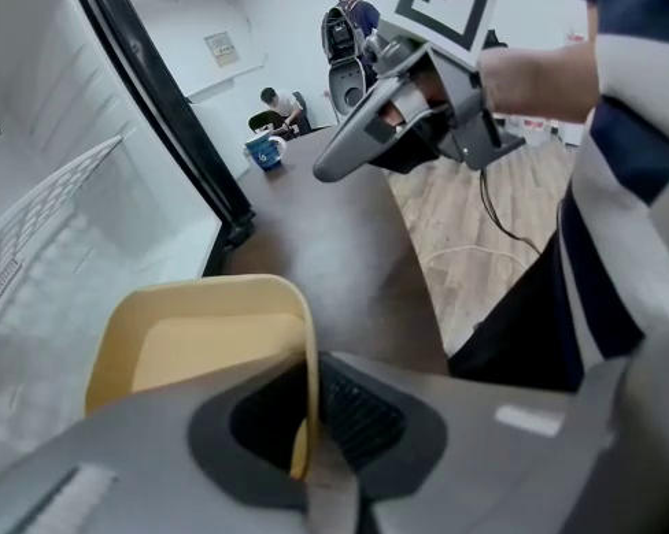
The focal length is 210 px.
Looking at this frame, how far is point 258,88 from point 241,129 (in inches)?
29.03

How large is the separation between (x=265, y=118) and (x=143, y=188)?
109.33 inches

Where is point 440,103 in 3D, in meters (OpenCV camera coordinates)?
(0.082, -0.117, 0.120)

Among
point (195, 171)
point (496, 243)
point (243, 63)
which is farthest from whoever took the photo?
point (243, 63)

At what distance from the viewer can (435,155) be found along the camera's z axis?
172 mm

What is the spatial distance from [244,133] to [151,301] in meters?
3.679

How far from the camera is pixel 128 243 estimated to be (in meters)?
0.249

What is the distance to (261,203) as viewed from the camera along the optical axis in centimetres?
38.8

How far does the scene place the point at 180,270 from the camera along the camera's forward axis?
213 mm

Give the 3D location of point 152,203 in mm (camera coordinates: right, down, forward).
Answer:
(-254, -88, 216)

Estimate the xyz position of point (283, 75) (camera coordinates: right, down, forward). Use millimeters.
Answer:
(-703, -2972, 2388)

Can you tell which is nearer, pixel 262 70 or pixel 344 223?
pixel 344 223

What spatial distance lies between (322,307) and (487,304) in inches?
40.62

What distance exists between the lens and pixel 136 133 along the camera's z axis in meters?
0.149

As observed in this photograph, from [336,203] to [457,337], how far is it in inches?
34.55

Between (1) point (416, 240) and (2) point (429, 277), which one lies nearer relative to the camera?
(2) point (429, 277)

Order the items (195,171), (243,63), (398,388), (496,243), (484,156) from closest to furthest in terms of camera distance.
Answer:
(398,388)
(484,156)
(195,171)
(496,243)
(243,63)

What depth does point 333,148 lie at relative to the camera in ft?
0.486

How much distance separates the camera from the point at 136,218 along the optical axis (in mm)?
224

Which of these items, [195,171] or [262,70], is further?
[262,70]

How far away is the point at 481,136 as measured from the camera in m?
0.131

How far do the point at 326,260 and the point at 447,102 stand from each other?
0.192 meters

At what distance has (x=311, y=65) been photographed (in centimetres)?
228.2
